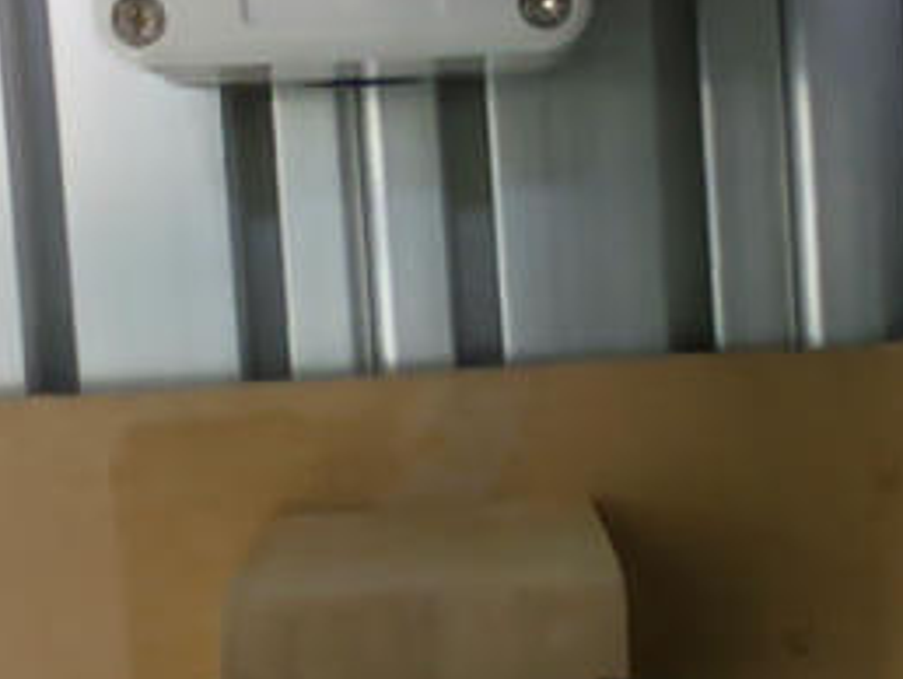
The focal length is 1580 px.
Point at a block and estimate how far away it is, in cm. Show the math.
Position in the image: (425, 617)
Opposite edges: (226, 639), (624, 630)
Span in pixels = sqrt((624 - 226)^2 + (639 - 630)^2) = 398 px
Real span: about 5.1 cm
Distance from the camera = focal length * real span / span in pixels = 1580 * 5.1 / 398 = 20.2 cm
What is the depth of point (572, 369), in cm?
28.6
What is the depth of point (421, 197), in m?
0.291
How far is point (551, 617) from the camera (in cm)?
19.9
